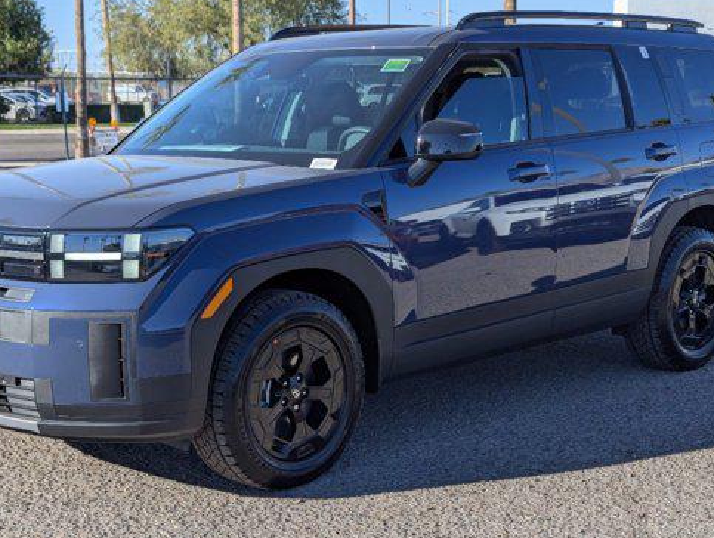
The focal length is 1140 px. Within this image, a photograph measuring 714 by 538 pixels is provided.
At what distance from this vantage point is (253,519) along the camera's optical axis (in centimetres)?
441

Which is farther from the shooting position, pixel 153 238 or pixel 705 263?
pixel 705 263

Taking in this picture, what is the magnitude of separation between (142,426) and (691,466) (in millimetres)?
2477

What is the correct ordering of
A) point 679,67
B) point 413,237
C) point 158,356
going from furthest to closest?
point 679,67 > point 413,237 > point 158,356

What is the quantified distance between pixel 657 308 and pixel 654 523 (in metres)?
2.39

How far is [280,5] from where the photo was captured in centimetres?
5733

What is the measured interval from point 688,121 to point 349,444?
3034 mm

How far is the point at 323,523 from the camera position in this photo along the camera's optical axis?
4372 millimetres

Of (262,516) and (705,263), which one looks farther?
(705,263)

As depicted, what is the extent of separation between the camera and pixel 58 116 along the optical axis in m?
54.4

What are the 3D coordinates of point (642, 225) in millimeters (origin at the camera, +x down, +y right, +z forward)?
(-239, 1567, 6339)

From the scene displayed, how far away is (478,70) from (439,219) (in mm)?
927

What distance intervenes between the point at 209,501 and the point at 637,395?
2.79 meters

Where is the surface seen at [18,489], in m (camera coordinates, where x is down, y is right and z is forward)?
(0.91, -1.40, 4.66)

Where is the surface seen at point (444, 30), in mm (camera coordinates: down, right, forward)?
(-1178, 429, 5679)

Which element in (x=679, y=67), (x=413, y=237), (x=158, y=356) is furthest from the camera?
(x=679, y=67)

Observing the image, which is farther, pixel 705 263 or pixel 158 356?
pixel 705 263

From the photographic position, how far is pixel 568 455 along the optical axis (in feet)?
17.2

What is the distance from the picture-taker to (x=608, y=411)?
6.01 m

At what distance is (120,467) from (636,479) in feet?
7.35

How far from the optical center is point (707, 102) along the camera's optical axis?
23.2 feet

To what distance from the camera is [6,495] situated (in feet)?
15.1

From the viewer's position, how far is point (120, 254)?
414 cm
